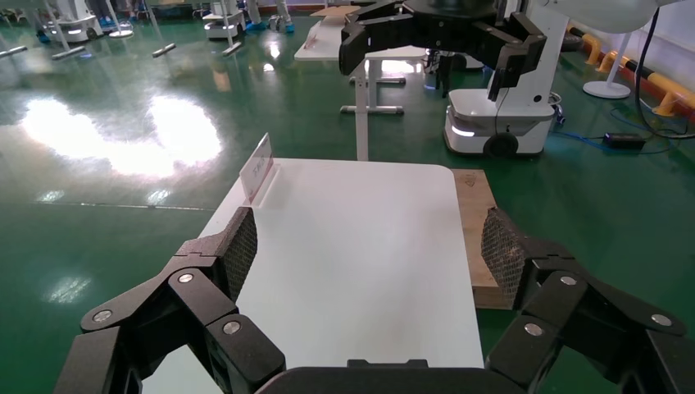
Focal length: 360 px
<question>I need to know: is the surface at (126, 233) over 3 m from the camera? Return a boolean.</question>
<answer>False</answer>
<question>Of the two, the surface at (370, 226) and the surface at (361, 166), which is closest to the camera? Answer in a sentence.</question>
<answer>The surface at (370, 226) sits closer.</answer>
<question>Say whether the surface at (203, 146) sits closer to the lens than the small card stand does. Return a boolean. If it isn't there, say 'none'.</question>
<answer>False</answer>
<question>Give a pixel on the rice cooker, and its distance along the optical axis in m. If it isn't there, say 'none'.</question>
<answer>none</answer>
